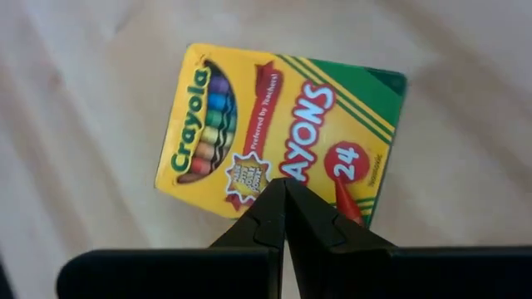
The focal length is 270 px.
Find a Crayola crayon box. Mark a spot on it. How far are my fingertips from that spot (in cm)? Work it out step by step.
Where the fingertips would meet: at (290, 194), depth ≈ 10.9 cm
Crayola crayon box: at (278, 133), depth ≈ 10.4 cm
Ahead = object depth − fingertip depth = 10.4 − 10.9 = -0.5 cm
Right of the fingertips ≈ -0.5 cm
Down from the fingertips ≈ -2.4 cm
Total distance = √(ahead² + right² + down²) = √((-0.5)² + (-0.5)² + (-2.4)²) = 2.5 cm
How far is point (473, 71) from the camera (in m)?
0.094
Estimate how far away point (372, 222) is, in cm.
10.2
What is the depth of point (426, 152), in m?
0.097
